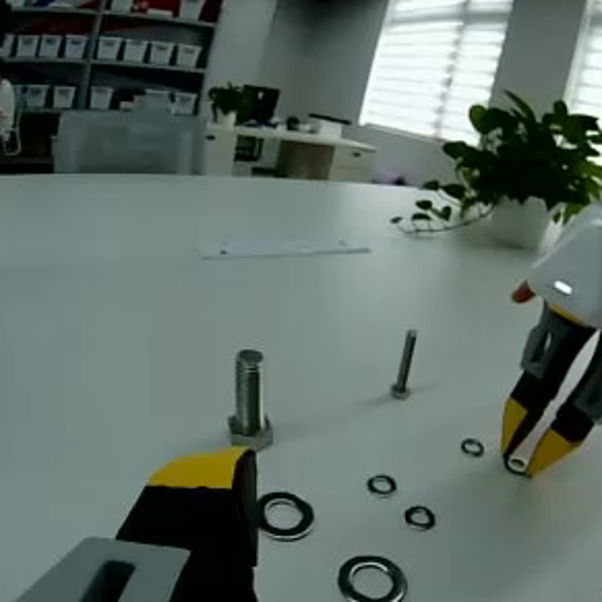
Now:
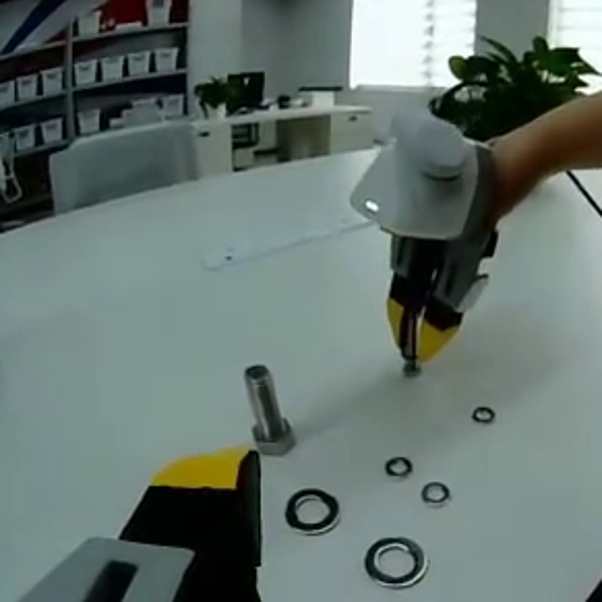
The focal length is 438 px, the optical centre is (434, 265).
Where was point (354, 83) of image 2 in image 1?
[364, 121]
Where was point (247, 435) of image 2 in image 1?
[221, 426]
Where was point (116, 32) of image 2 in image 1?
[147, 15]
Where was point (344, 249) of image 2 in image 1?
[340, 269]
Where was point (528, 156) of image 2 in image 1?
moved
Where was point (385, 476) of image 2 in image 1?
[367, 493]
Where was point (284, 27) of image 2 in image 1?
[307, 51]
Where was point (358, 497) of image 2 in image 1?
[336, 509]
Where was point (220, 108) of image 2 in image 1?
[230, 116]
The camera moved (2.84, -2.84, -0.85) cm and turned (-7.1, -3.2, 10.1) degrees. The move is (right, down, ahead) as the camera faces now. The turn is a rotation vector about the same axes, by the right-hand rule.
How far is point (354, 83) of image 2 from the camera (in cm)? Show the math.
In image 1: (364, 121)
Lens distortion: too large to triangulate
Depth by eye ≈ 459.9 cm
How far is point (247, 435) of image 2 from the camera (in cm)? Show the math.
In image 1: (221, 426)
Lens distortion: too large to triangulate
Depth by eye ≈ 29.4 cm
